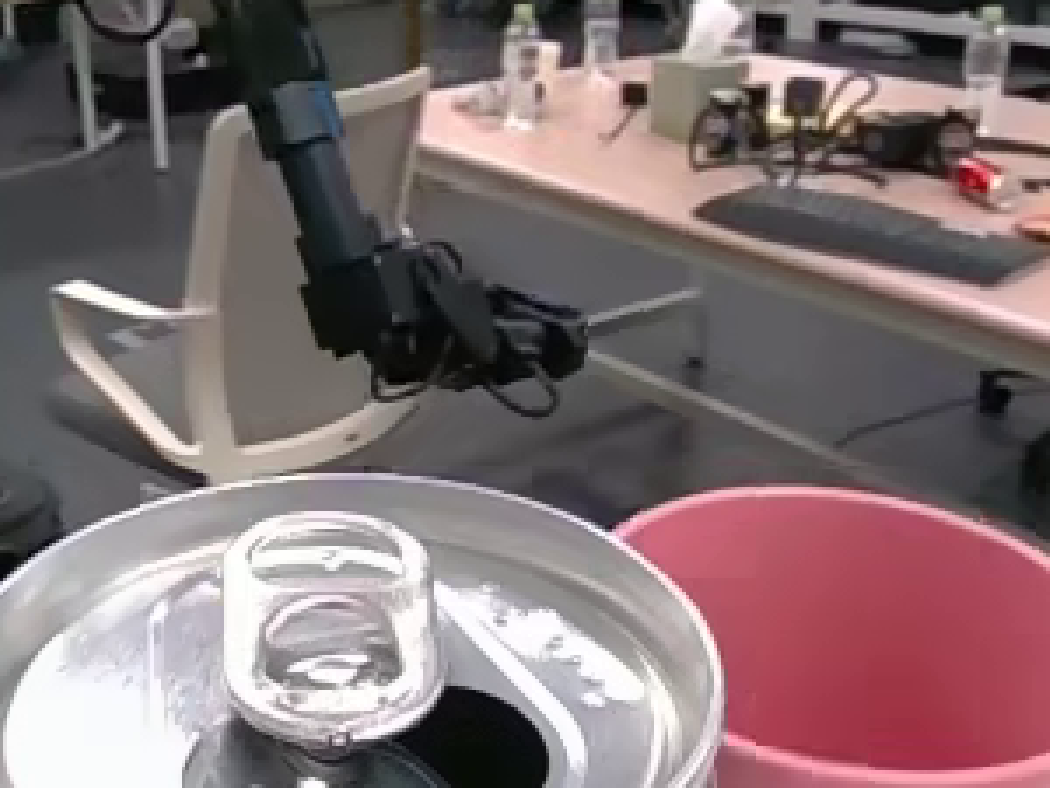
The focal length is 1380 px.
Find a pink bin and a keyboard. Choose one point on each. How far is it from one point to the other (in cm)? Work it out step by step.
Pink bin: at (922, 747), depth ≈ 49.5 cm
Keyboard: at (852, 225), depth ≈ 177.0 cm
Gap in the image plane ≈ 56.8 cm
Depth gap = 177.0 - 49.5 = 127.5 cm
Distance = √(gap in the image plane² + depth gap²) = √(56.8² + 127.5²) = 139.6 cm
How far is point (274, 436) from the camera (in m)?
2.031
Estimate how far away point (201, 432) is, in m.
1.943
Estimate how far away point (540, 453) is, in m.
3.011
